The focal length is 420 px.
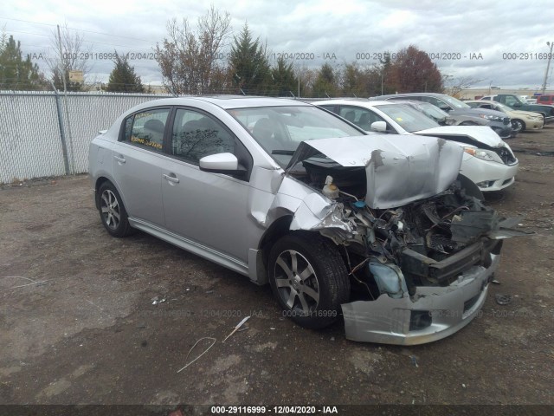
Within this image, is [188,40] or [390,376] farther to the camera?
[188,40]

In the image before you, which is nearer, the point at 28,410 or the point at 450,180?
the point at 28,410

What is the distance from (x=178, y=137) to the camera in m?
4.06

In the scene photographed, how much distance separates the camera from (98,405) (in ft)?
8.11

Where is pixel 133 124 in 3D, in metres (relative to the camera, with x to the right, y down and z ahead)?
(-1.64, -0.96, 4.77)

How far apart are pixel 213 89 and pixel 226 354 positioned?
15079mm

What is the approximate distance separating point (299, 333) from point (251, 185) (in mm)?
1178

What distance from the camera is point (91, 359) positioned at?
9.50 ft

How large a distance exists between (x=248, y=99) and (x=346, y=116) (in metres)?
3.60

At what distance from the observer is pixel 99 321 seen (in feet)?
11.0

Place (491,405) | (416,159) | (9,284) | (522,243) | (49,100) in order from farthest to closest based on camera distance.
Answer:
(49,100) → (522,243) → (9,284) → (416,159) → (491,405)

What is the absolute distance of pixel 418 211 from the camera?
3.31 m

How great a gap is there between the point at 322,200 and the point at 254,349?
3.78 ft

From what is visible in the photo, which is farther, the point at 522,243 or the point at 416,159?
the point at 522,243

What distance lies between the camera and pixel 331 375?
265cm

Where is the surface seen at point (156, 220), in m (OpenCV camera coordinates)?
(-1.26, 0.13, 4.34)

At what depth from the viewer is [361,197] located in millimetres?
3176

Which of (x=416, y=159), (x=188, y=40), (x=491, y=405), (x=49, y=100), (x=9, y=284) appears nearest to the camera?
(x=491, y=405)

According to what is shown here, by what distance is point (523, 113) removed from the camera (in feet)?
61.5

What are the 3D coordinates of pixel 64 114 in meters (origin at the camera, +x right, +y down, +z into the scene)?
(-4.72, -2.07, 9.26)

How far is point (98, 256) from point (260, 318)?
234cm

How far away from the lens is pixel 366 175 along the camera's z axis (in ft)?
9.58

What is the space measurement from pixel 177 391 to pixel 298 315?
101cm
